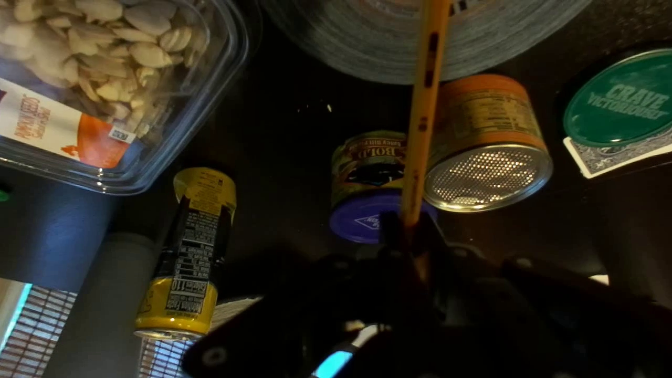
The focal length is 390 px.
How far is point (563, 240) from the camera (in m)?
0.51
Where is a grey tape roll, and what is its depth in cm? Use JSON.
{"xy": [363, 53], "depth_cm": 18.8}
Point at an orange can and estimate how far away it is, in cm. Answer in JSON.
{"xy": [485, 117], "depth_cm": 23.7}
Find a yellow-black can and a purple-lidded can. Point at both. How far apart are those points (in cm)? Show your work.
Yellow-black can: at (191, 252), depth ~ 30.8 cm
Purple-lidded can: at (357, 213), depth ~ 29.7 cm
Gap in the image plane ~ 13.5 cm
Depth gap = 30.8 - 29.7 = 1.1 cm
Distance = sqrt(gap in the image plane**2 + depth gap**2) = sqrt(13.5**2 + 1.1**2) = 13.5 cm
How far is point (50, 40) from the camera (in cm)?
17.9
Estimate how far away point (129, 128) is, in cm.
20.6
